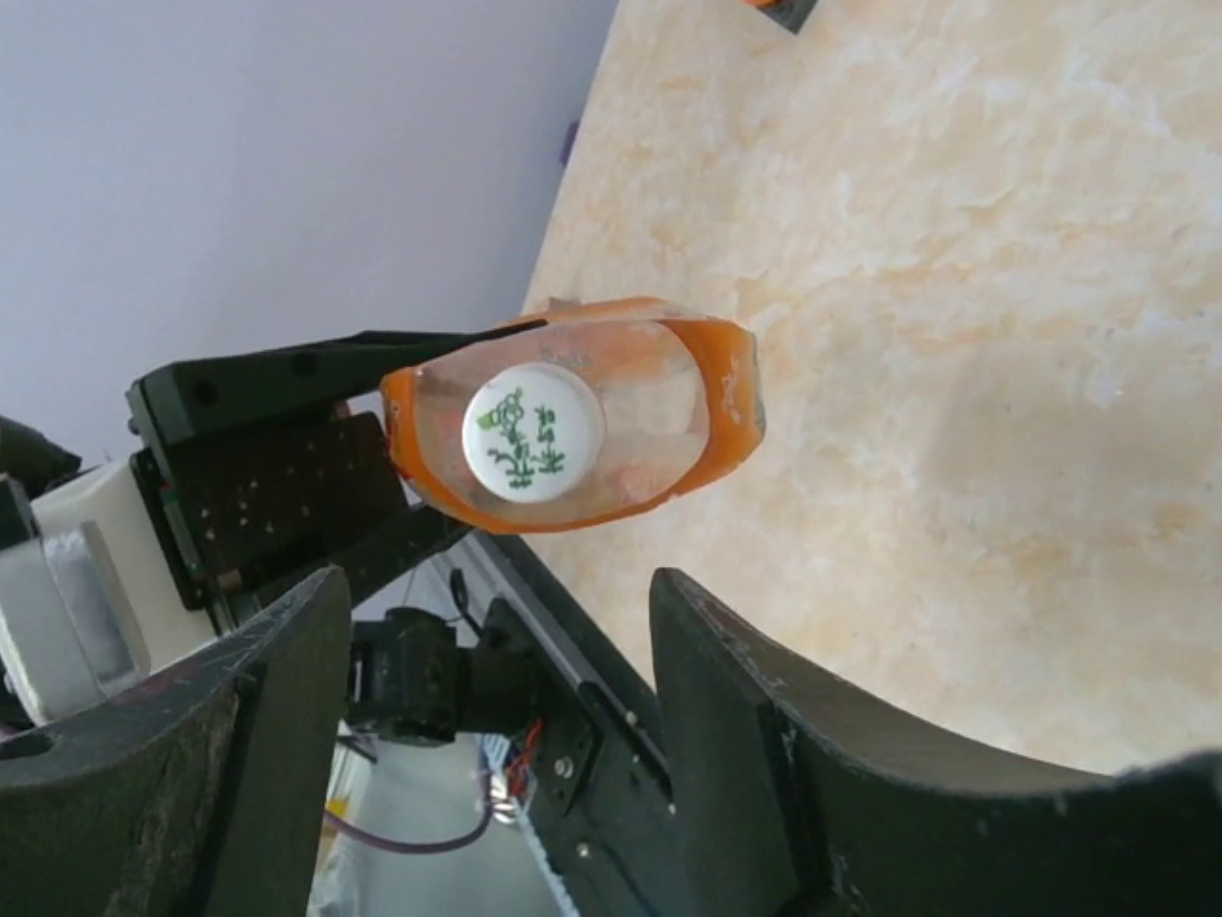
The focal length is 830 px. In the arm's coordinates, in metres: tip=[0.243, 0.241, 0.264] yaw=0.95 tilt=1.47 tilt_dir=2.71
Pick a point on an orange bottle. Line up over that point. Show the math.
Orange bottle: pixel (575, 419)
Going straight down, the gripper lands at: (1212, 709)
Gap right in the image ≈ 0.000 m
Gap up in the image ≈ 0.038 m
Image right, in the arm's axes = (cos(yaw), sin(yaw)) = (cos(0.95), sin(0.95)) = (0.582, 0.813)
Image up, in the arm's axes = (-sin(yaw), cos(yaw)) = (-0.813, 0.582)
Move = gap right * image right + gap up * image up = 0.000 * (0.582, 0.813) + 0.038 * (-0.813, 0.582) = (-0.031, 0.022) m
Target = tip + move = (0.243, 0.241) + (-0.031, 0.022) = (0.212, 0.263) m
Distance to move = sqrt((-0.031)^2 + 0.022^2) = 0.038 m
Lined up before moving (within 0.02 m)? 0.038 >= 0.02, so no
